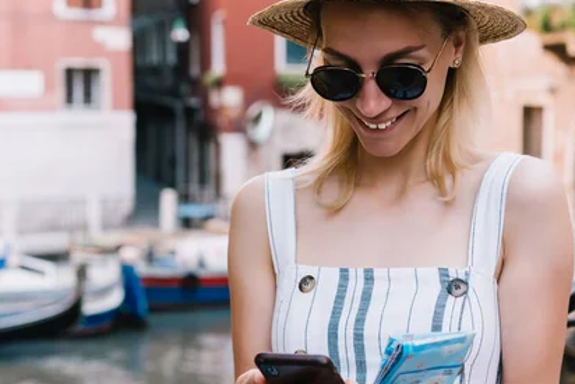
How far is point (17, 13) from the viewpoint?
1263 centimetres

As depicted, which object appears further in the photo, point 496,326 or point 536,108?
point 536,108

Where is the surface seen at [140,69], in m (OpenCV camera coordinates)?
(-2.42, -2.02, 18.60)

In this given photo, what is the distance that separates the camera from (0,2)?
1254 centimetres

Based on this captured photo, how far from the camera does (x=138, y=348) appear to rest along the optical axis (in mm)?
9704

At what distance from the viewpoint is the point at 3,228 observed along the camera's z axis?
11.8 m

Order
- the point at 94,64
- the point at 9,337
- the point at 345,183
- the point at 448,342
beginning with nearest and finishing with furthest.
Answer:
the point at 448,342
the point at 345,183
the point at 9,337
the point at 94,64

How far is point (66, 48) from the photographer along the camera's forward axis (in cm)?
1288

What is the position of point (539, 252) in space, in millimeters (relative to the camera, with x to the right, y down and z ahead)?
(208, 50, 935)

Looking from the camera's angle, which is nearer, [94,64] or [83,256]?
[83,256]

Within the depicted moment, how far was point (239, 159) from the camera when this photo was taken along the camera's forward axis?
13.6 meters

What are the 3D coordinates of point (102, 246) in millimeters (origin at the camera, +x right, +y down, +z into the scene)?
(-1794, 528, 10940)

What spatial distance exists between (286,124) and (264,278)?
1253cm

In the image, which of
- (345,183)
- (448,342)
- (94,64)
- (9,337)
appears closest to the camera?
(448,342)

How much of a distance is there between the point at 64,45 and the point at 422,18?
40.3 feet

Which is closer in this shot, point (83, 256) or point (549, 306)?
point (549, 306)

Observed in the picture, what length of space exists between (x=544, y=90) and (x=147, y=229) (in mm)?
5236

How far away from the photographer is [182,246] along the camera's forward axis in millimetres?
11052

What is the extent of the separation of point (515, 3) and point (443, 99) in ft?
28.6

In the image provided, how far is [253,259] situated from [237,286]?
1.1 inches

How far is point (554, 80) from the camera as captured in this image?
909 centimetres

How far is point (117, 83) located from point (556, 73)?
224 inches

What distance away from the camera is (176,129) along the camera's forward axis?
644 inches
